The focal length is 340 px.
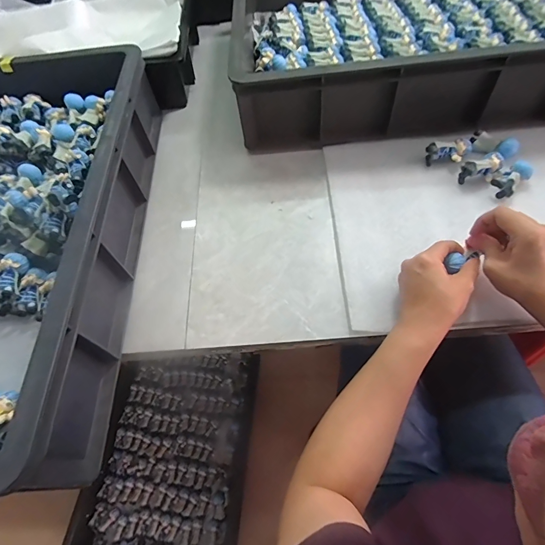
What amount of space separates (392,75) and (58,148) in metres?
0.49

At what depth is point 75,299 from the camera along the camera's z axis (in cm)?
30.8

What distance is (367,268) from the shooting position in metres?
0.42

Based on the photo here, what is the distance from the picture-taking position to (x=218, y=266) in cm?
44.7

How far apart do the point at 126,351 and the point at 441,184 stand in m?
0.47

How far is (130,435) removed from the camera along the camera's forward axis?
3.284 ft

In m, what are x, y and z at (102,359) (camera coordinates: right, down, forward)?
(-0.184, 0.093, 0.365)

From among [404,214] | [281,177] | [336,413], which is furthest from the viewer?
[281,177]

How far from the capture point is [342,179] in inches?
19.83

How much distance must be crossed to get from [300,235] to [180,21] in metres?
0.47

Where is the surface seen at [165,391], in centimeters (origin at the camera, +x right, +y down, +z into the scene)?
(-33.7, 37.6, 106.7)

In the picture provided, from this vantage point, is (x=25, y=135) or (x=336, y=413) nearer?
(x=336, y=413)

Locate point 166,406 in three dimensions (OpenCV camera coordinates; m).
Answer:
(-0.326, 0.412, 1.042)

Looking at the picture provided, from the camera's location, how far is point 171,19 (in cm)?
72.3

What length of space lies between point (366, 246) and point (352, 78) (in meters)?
0.23

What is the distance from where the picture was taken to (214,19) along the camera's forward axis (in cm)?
75.0

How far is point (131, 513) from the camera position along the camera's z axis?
2.962ft

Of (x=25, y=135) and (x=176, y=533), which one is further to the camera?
(x=176, y=533)

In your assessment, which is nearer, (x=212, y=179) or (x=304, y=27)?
(x=212, y=179)

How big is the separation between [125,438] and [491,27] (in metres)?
1.29

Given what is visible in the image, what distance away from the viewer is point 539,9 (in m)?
0.64

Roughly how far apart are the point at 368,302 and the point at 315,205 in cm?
16.8

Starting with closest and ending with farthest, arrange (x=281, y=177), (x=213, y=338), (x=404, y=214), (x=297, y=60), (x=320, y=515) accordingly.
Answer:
1. (x=320, y=515)
2. (x=213, y=338)
3. (x=404, y=214)
4. (x=281, y=177)
5. (x=297, y=60)
